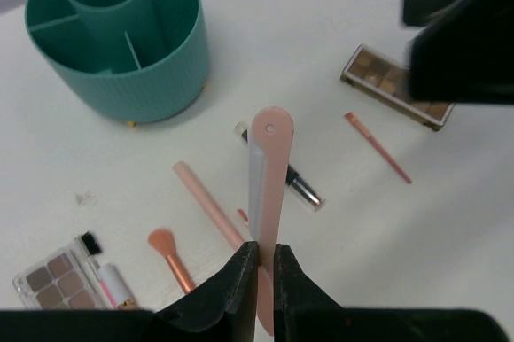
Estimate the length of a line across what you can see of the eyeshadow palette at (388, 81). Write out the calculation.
True size ≈ 12.8 cm
Edges: (349, 60), (448, 114)
Size in the image = √((448 − 349)² + (114 − 60)²) = 113 px
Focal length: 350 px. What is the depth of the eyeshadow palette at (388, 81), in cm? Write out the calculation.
Distance from the camera = focal length × true size / size in the image = 350 × 12.8 / 113 = 39.6 cm
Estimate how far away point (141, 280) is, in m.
0.324
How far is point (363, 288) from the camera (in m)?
0.335
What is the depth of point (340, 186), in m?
0.364
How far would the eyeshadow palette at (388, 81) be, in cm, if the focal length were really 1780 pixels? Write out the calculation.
Distance from the camera = focal length × true size / size in the image = 1780 × 12.8 / 113 = 201.6 cm
